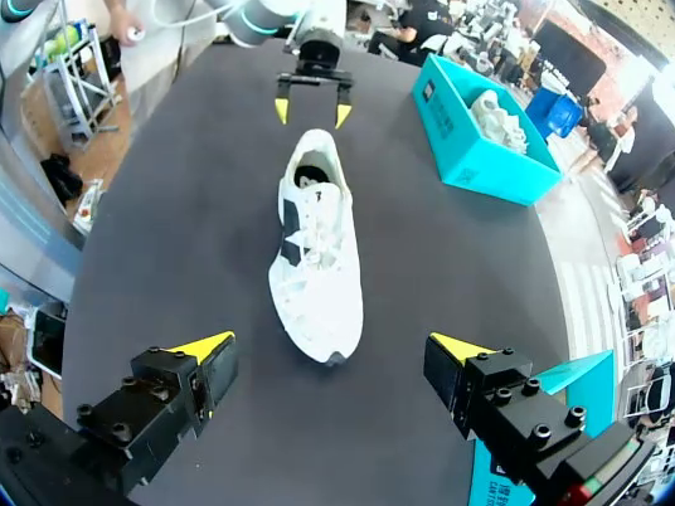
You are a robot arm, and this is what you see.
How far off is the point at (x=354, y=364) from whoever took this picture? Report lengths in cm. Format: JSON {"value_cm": 32.5}
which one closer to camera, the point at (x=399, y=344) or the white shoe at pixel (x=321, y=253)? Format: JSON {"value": "white shoe at pixel (x=321, y=253)"}
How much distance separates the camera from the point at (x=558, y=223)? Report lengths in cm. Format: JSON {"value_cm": 168.4}
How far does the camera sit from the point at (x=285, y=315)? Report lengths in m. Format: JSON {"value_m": 0.294}
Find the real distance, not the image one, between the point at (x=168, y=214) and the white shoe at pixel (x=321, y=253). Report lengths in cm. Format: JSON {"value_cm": 25.8}
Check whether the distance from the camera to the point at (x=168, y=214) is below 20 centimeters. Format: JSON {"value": false}
